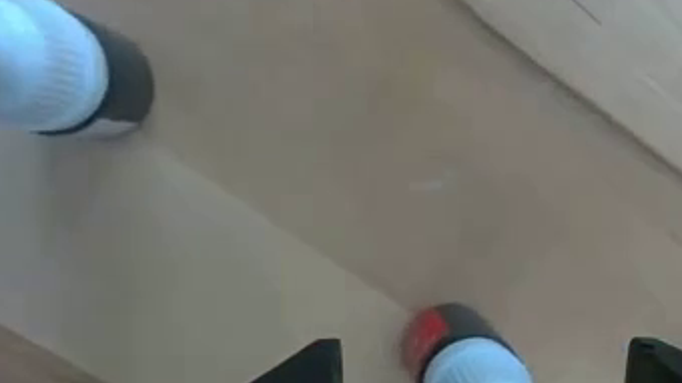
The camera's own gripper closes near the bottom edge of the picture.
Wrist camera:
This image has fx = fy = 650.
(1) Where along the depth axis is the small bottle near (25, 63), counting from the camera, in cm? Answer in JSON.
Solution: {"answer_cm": 7.8}
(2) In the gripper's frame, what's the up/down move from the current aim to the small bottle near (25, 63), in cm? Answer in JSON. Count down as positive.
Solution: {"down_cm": -5.2}
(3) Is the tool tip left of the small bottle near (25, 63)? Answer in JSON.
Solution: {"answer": false}
